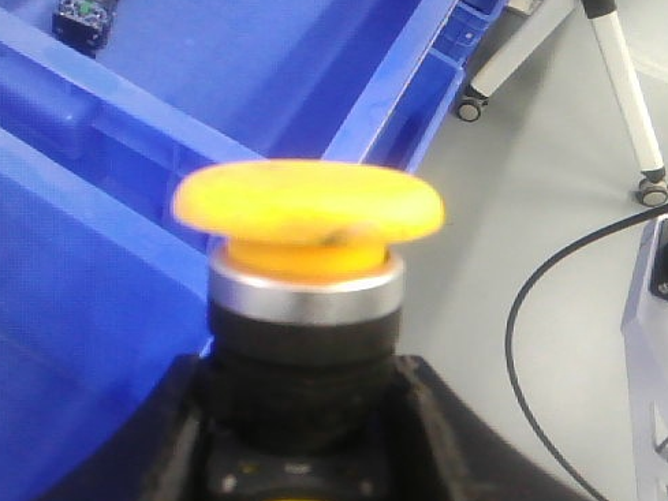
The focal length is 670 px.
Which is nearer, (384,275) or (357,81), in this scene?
(384,275)

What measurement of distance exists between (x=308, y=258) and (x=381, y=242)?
0.01 meters

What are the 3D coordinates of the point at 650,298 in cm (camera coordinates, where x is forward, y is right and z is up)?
(50.1, 22.6, -3.4)

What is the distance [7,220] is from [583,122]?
4.581 feet

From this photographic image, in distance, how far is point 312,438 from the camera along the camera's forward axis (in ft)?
0.32

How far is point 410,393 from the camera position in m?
0.10

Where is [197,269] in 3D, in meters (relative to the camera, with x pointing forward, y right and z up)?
(0.239, -0.049, -0.007)

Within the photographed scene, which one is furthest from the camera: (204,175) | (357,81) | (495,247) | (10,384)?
(495,247)

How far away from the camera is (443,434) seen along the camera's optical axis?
8.8 cm

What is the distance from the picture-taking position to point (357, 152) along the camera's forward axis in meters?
0.29

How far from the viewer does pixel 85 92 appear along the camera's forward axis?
27.7 cm

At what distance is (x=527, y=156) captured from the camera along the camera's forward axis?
1371 millimetres

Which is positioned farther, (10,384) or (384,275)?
(10,384)

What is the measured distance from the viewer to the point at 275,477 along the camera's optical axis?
0.09m

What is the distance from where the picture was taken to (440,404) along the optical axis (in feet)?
0.32

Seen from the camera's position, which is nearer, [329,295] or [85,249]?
[329,295]

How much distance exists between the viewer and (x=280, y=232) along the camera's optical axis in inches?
3.42

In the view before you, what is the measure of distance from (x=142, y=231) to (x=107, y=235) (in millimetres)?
12

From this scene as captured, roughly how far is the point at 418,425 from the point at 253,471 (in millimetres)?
24

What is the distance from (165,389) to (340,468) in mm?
29

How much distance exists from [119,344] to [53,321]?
3.9cm

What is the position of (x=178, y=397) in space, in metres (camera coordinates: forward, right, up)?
(0.098, -0.023, -0.022)

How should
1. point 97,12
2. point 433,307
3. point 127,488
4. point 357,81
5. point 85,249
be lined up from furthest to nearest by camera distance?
point 433,307, point 357,81, point 97,12, point 85,249, point 127,488
